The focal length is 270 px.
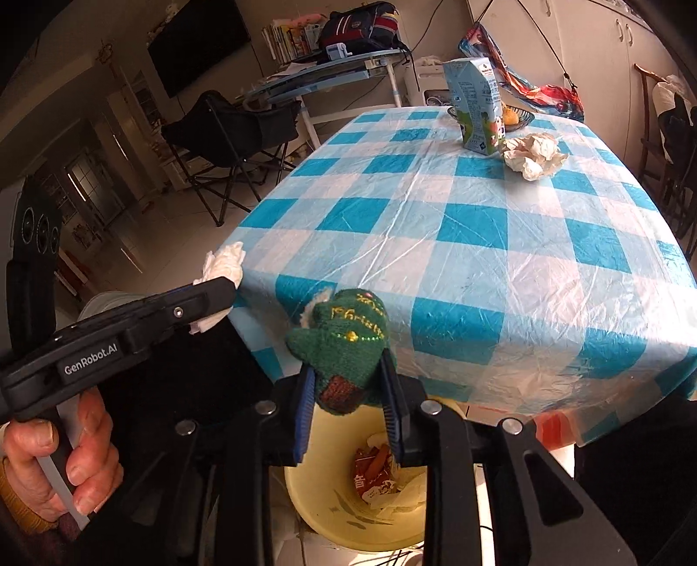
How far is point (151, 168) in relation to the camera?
2.702m

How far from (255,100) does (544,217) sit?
177.3 centimetres

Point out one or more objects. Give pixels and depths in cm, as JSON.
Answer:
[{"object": "small green knitted mitten", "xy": [350, 353], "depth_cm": 10.7}, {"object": "light blue drink carton", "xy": [475, 109], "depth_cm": 23.4}]

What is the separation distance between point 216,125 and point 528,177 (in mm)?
1045

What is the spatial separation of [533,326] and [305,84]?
1.344 m

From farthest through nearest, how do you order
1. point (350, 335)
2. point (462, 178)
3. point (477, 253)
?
point (462, 178)
point (477, 253)
point (350, 335)

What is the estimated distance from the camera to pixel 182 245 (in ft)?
4.599

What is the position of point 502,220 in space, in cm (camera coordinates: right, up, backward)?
(12.2, 5.7, -18.2)

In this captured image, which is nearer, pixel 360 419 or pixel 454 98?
pixel 454 98

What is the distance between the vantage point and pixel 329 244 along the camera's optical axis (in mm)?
214

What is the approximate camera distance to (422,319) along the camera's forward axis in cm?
15.4

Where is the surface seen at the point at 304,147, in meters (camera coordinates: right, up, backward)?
(-0.289, 0.957, -1.576)

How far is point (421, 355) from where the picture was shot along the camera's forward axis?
0.607 ft

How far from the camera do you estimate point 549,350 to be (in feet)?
0.393

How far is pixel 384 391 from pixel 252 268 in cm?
16.8

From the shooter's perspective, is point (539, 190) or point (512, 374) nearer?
point (512, 374)

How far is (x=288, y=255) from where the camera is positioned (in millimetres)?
220

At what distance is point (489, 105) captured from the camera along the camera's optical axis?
0.210 metres
